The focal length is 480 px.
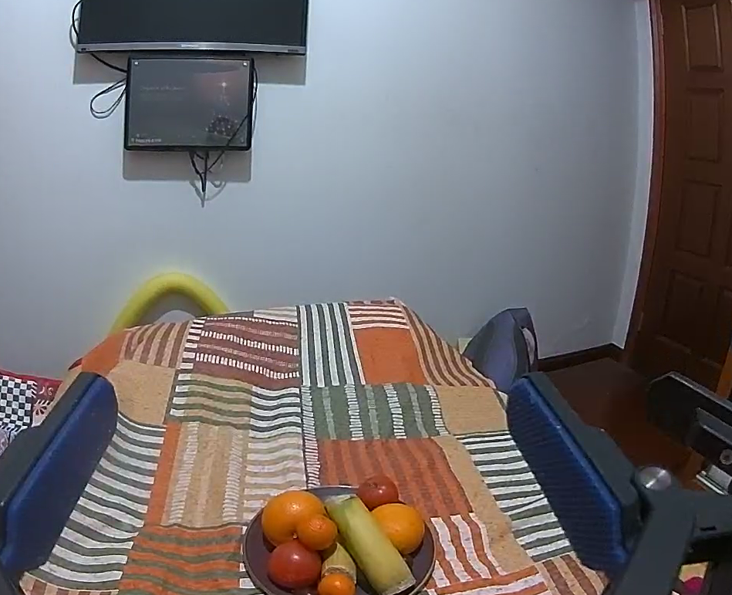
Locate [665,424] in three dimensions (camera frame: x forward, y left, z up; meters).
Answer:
(0.137, -0.104, -0.047)

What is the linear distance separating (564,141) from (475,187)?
0.516m

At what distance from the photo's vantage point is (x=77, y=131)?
1231 millimetres

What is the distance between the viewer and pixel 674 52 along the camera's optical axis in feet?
5.586

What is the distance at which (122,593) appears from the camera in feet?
1.093

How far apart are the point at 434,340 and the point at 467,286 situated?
97.1cm

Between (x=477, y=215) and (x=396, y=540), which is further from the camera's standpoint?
(x=477, y=215)

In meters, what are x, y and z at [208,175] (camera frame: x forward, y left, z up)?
(1.424, 0.503, 0.387)

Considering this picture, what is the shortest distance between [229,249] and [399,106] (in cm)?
77.1

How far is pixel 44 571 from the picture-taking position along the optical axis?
0.331 meters

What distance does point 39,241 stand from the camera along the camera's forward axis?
128.7 cm

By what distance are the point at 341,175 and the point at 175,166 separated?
0.558 m

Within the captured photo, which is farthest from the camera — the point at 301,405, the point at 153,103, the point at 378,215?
the point at 378,215

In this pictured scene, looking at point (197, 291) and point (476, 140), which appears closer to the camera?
point (197, 291)

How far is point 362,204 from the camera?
1.629m

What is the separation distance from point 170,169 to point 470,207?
1107 millimetres

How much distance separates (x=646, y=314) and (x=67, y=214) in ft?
8.395

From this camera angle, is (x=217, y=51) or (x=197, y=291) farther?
(x=197, y=291)

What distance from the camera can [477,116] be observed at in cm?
168.0

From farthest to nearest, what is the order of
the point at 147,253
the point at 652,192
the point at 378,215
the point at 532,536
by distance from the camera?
the point at 652,192 → the point at 378,215 → the point at 147,253 → the point at 532,536

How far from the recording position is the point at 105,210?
1340 mm

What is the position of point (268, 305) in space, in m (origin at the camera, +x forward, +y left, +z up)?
(1.627, 0.337, -0.029)

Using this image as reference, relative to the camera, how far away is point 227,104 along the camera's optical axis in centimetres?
130.1
